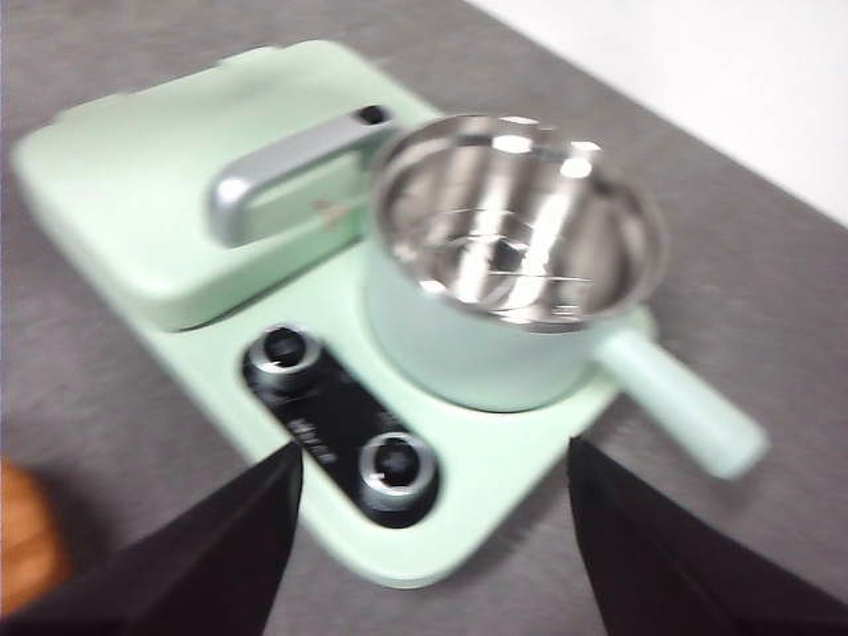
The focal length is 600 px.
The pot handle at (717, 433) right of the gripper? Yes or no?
Yes

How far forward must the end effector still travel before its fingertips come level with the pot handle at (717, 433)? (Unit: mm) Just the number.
133

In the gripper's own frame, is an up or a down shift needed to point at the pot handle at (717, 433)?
down

